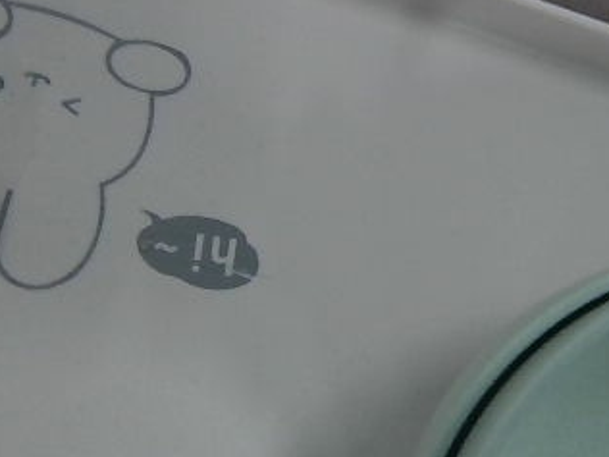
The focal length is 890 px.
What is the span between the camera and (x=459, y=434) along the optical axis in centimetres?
20.0

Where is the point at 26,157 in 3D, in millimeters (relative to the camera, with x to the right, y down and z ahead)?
(-63, -16, 207)

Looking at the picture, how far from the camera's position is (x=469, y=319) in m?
0.218

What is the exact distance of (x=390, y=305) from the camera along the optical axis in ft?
0.710

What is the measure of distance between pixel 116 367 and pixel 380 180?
0.246 ft

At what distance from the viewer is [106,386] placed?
21.1cm

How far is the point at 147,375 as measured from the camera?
0.694ft

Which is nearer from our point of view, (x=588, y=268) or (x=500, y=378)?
(x=500, y=378)

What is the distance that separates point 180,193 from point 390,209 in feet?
0.164

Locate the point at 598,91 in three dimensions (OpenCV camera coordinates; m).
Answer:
(0.074, -0.034, 0.219)

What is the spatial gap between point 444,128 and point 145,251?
0.253 feet

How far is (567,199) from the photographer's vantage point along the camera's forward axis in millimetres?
219

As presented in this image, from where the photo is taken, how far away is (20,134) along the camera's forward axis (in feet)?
0.679

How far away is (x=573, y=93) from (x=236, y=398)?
0.363 ft

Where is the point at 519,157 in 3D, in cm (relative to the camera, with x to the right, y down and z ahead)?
(5.3, -1.8, 21.8)

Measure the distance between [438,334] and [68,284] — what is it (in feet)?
0.287

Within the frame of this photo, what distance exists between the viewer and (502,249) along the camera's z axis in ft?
0.717

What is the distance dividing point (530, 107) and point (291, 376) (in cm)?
8.8

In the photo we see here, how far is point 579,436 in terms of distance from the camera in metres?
0.189
